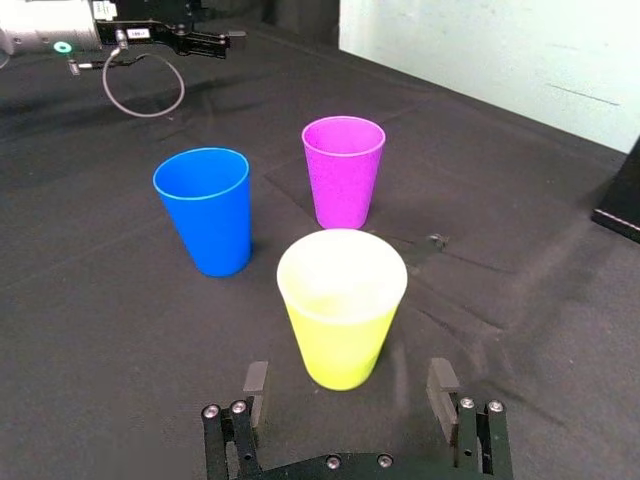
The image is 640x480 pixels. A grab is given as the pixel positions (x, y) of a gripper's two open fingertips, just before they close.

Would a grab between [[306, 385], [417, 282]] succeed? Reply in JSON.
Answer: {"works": true}

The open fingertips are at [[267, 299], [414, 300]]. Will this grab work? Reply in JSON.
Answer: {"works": true}

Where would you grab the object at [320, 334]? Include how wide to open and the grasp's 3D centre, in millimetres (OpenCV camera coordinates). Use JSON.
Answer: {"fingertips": [[262, 304], [420, 311]], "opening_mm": 86, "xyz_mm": [9, 33, 214]}

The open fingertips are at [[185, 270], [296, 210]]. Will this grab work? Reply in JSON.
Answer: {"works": false, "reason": "slips"}

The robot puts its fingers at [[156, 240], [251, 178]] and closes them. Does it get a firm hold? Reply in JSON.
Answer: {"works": true}

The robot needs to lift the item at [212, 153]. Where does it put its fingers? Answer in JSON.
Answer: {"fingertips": [[149, 220], [268, 194]]}

